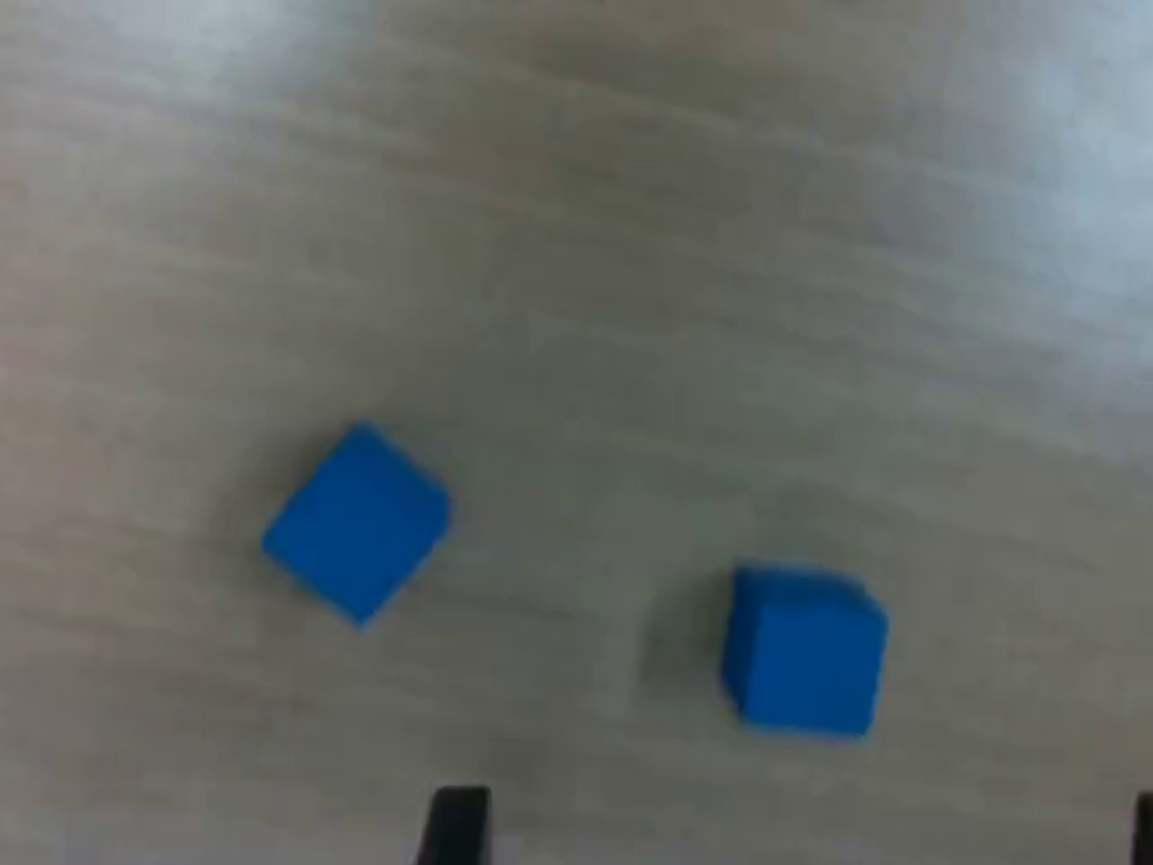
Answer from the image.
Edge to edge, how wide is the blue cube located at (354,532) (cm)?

2.6

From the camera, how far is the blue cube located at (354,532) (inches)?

8.0

